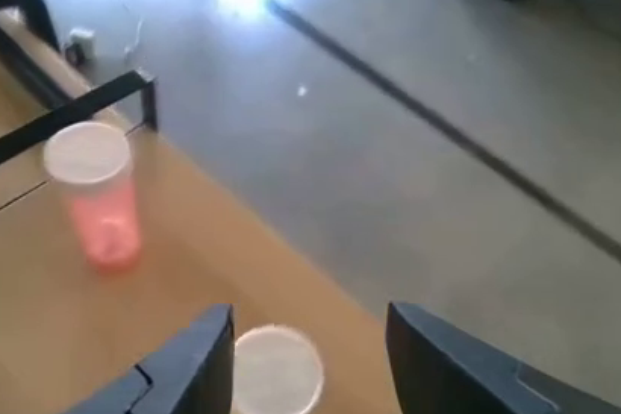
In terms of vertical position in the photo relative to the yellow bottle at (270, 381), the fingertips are further up.
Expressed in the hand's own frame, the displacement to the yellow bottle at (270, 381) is 1.1 cm to the left, 2.2 cm down and 0.8 cm forward.
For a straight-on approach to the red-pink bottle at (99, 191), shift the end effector 6.6 cm to the left and 1.5 cm up.
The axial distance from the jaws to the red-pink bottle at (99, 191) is 5.5 cm.
